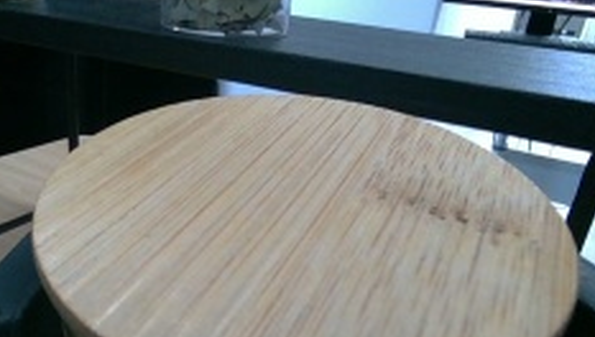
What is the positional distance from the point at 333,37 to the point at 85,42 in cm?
13.2

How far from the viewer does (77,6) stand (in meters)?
0.35

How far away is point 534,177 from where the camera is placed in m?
1.92

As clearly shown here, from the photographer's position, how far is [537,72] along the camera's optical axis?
0.823 ft

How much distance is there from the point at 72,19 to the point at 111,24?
2.4cm

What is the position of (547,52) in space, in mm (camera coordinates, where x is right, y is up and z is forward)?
(147, 68, 356)

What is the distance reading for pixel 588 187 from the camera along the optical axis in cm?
38.3

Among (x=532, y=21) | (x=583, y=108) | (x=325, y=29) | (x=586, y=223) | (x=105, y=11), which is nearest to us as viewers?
(x=583, y=108)

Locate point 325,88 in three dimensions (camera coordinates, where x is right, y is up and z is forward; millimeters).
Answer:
(10, 31, 227)

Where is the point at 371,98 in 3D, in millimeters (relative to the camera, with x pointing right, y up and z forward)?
(27, 26, 221)

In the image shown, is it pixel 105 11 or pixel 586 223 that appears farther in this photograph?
pixel 586 223

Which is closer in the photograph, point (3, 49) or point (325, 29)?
point (325, 29)

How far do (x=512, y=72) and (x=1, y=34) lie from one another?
0.26 meters

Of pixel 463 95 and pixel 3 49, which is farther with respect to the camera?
pixel 3 49

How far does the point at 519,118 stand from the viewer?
20.3cm

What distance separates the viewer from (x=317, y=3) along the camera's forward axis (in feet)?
6.26

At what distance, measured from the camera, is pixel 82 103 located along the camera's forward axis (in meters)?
1.66

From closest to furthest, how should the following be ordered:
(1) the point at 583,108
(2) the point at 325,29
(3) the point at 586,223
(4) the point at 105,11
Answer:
(1) the point at 583,108 → (4) the point at 105,11 → (2) the point at 325,29 → (3) the point at 586,223

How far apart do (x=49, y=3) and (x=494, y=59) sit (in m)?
0.26

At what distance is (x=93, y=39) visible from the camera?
10.51 inches

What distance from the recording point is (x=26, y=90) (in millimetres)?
1519

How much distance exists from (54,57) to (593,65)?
157.2 centimetres
